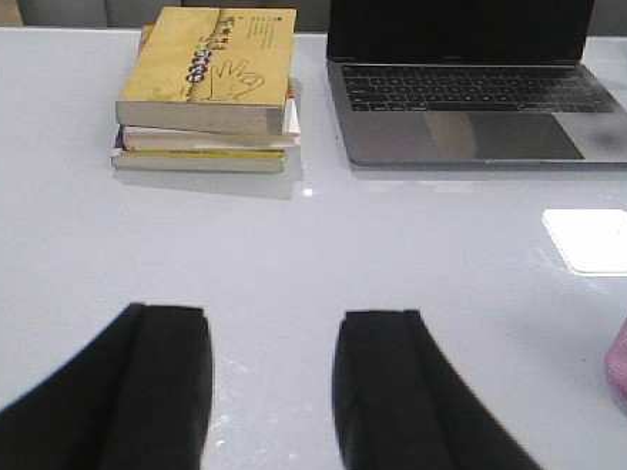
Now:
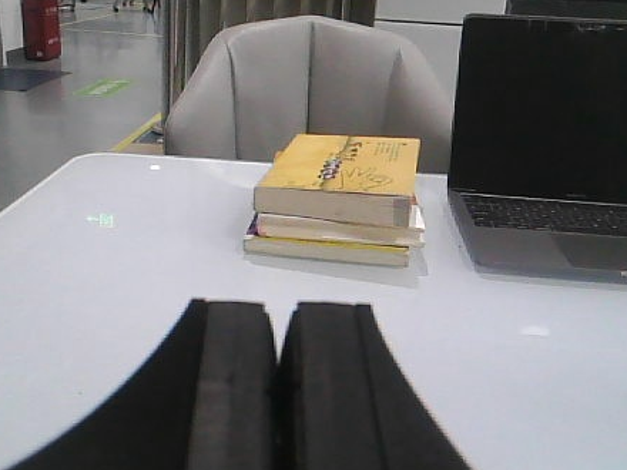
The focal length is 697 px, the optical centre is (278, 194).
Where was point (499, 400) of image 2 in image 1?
hidden
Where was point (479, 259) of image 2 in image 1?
[355, 156]
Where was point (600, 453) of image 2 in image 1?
hidden
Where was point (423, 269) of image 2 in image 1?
[299, 173]
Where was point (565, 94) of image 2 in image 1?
out of view
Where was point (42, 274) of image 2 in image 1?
out of view
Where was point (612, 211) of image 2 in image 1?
[486, 76]
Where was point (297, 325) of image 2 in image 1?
on the gripper
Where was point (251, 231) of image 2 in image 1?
[119, 145]
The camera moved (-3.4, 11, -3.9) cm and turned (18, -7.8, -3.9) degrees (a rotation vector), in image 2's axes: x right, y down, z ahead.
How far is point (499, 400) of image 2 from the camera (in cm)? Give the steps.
Match in image 1: hidden, so can't triangulate
Depth ≈ 45.2 cm
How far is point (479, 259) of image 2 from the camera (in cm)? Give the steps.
Match in image 1: (355, 156)
Lens distortion: small
Corrected for the turn = (355, 156) rotated by (-18, 7.8, 3.9) degrees = (453, 390)
Parallax in y = 390 - 259 = 131 px
Pixels from centre = 390 - 194 = 196 px
Depth = (focal length × move down - pixels from centre × move ahead) / parallax = (697 × 11 - 196 × (-3.9)) / 131 = (7667 - (-764.4)) / 131 = 8431.4 / 131 = 64.4 cm
